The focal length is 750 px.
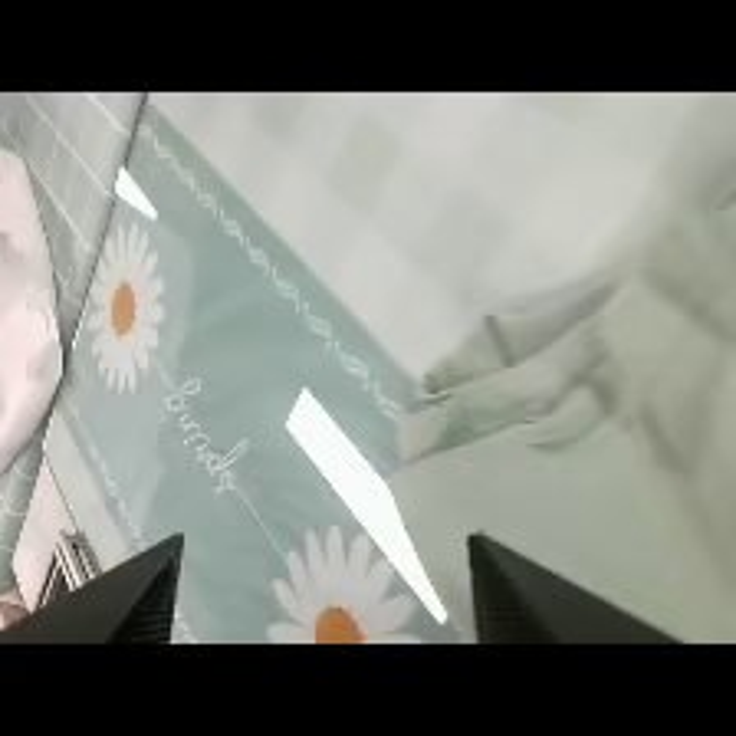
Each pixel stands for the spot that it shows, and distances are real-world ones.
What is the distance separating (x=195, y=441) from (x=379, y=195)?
21.9 cm

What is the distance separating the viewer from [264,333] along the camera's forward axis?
0.434m

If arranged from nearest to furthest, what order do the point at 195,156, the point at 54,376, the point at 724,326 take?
the point at 724,326 < the point at 195,156 < the point at 54,376

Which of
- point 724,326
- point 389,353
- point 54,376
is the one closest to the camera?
point 724,326

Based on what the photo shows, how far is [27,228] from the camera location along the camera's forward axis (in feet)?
2.386

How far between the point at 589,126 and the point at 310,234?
0.527 ft

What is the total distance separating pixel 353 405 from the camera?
376mm

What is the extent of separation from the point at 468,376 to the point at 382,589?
0.116m

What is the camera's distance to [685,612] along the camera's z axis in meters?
0.254

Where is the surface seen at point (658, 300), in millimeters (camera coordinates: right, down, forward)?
(116, -37, 257)

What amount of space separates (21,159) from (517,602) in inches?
29.80

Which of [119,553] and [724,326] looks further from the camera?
[119,553]

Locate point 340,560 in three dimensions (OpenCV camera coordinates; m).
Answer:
(0.011, 0.078, 0.387)

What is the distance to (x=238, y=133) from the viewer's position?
460mm

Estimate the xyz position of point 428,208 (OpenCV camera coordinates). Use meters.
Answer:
(0.048, -0.089, 0.333)

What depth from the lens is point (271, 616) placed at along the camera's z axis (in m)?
0.433

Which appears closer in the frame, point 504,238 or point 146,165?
point 504,238

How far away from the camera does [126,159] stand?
1.933 feet

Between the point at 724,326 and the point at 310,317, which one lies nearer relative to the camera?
the point at 724,326

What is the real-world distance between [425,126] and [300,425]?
16.4cm

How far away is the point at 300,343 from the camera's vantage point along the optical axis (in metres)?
0.407

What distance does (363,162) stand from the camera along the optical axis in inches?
14.55

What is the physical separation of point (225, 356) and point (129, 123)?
0.755 ft
